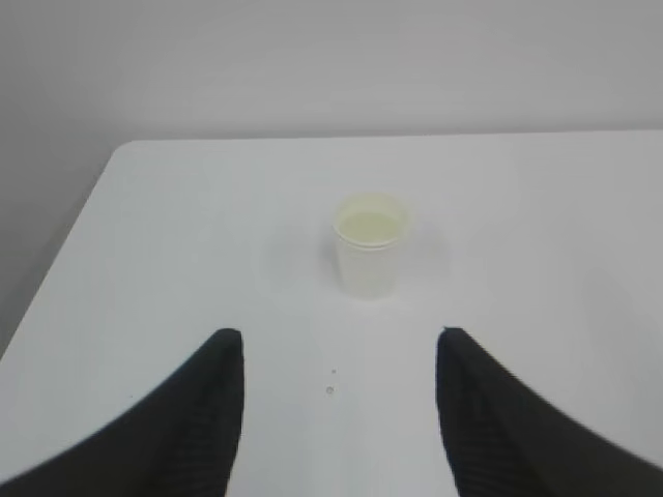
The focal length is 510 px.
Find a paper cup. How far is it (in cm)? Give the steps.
Position in the image: (371, 220)
Endpoints: (370, 194), (370, 298)
Size in the image = 298 - 194 = 104 px
True size ~ 9.8 cm
Depth = focal length * true size / size in the image = 510 * 9.8 / 104 = 48.1 cm
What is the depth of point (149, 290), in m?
0.50
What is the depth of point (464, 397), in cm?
9.8
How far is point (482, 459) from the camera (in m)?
0.09
